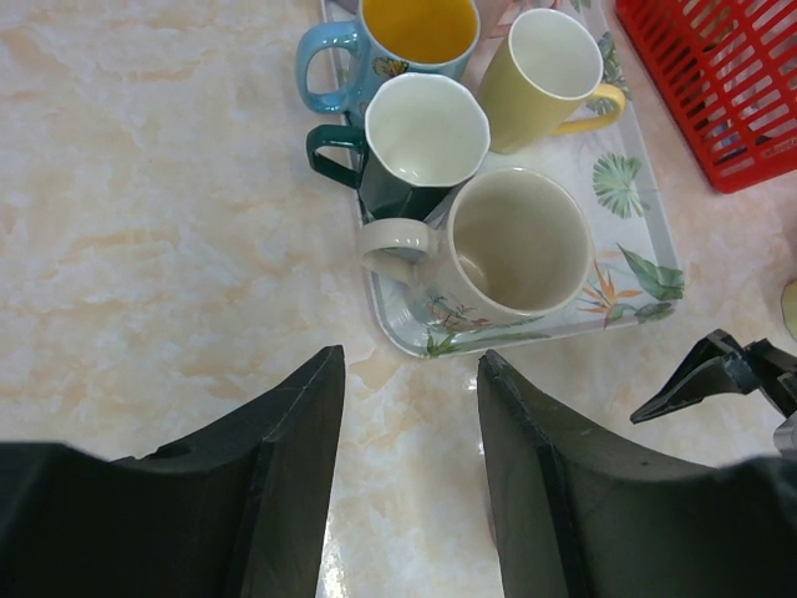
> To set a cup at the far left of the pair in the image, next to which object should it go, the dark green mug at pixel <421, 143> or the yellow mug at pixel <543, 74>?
the dark green mug
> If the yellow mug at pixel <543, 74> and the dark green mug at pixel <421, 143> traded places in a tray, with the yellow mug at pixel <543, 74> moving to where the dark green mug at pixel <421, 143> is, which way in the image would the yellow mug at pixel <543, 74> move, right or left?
left
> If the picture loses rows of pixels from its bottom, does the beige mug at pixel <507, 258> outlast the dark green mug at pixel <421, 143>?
no
